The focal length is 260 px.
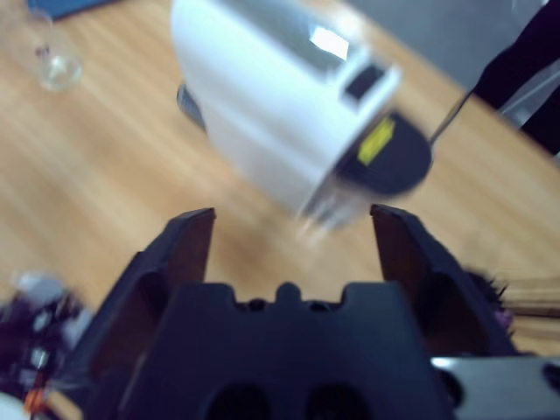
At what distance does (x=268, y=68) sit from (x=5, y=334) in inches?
13.69

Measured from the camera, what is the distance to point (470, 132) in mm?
469

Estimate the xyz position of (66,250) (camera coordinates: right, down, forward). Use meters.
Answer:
(-0.288, 0.036, 0.336)

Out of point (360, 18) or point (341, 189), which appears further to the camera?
point (360, 18)

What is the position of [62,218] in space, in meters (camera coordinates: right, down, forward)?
(-0.301, -0.006, 0.344)

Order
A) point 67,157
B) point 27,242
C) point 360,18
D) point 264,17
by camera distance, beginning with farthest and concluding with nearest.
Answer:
point 360,18 → point 67,157 → point 27,242 → point 264,17

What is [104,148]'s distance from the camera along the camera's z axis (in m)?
0.375

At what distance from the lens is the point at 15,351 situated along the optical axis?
0.818 ft

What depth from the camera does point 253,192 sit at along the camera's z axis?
0.389m

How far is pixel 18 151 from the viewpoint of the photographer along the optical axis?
1.173 ft

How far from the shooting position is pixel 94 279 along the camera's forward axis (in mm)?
332

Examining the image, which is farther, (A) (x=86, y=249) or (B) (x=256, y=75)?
(A) (x=86, y=249)

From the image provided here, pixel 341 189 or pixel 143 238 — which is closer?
pixel 341 189

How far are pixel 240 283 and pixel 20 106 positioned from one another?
1.392ft

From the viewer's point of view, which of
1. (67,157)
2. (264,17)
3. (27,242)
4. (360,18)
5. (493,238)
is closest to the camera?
(264,17)

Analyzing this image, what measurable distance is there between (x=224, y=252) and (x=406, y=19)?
6.700ft

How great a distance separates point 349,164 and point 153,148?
30.2cm

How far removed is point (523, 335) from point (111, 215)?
0.629m

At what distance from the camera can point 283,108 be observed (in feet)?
0.706

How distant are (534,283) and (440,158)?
0.824 feet

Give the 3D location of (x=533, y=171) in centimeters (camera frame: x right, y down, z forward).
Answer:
(44.8, -9.3, 46.4)

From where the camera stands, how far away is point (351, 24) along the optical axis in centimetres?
50.1

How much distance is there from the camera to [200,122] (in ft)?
1.308
